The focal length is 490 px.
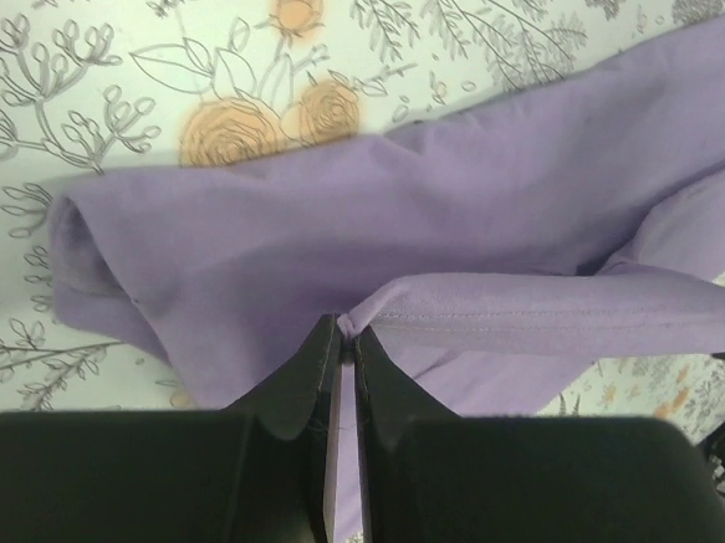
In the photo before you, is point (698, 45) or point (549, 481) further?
point (698, 45)

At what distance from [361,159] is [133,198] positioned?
0.085 metres

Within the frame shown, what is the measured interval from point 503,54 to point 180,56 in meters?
0.147

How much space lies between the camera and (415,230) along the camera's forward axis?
21.9 centimetres

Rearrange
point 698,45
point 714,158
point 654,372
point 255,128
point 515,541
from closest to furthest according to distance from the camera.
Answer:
point 515,541
point 255,128
point 698,45
point 714,158
point 654,372

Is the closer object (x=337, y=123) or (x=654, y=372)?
(x=337, y=123)

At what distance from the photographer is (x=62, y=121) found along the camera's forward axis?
0.145 m

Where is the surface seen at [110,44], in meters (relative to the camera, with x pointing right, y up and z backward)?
(-0.077, 0.069, -0.144)

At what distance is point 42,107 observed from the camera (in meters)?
0.141

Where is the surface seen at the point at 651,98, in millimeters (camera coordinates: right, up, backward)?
(167, 100, -285)

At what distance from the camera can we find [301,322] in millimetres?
200

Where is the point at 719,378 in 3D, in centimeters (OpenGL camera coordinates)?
(40.4, -12.1, -55.8)

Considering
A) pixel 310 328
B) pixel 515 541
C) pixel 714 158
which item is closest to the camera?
pixel 515 541

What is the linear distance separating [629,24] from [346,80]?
0.595 ft

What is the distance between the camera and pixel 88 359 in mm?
174

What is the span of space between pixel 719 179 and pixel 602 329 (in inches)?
10.81

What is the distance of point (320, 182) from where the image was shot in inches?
7.22

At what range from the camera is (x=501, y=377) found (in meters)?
0.294

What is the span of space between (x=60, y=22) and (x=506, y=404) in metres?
0.291

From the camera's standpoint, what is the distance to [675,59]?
287 mm

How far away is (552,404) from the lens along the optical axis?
14.53 inches

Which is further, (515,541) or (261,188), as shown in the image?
(261,188)

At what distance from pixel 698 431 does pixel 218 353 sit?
62.9 centimetres
